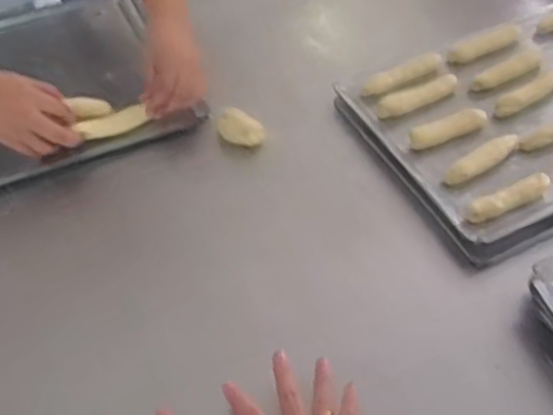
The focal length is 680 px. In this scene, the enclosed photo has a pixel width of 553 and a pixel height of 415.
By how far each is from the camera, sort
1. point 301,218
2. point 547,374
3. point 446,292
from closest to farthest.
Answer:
point 547,374, point 446,292, point 301,218

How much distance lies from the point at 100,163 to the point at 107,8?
318 mm

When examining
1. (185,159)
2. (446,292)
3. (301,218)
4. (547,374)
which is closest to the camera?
(547,374)

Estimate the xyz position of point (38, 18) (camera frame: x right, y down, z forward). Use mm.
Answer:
(-378, -299, 1192)

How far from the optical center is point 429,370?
2.265ft

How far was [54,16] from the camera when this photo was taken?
3.935 feet

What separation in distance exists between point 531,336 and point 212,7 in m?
0.79

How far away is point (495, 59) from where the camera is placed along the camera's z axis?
0.94 m

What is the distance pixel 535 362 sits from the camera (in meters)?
0.65

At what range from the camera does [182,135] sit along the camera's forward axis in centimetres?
92.4

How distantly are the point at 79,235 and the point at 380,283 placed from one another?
371mm

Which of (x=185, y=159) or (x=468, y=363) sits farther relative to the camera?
(x=185, y=159)

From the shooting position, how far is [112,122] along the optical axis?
0.90 m

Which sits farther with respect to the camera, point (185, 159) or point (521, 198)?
point (185, 159)

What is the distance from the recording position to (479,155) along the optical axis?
0.80m

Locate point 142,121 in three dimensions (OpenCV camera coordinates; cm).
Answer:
(-16.4, -10.5, 90.0)

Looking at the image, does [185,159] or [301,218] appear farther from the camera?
[185,159]

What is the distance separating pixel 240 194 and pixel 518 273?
0.35 metres

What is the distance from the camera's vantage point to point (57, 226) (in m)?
0.86

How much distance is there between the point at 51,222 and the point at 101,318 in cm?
15.5

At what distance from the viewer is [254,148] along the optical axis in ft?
2.89

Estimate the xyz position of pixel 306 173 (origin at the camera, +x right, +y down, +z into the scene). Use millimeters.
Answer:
(40, -41, 864)

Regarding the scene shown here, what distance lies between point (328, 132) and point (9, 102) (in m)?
0.38
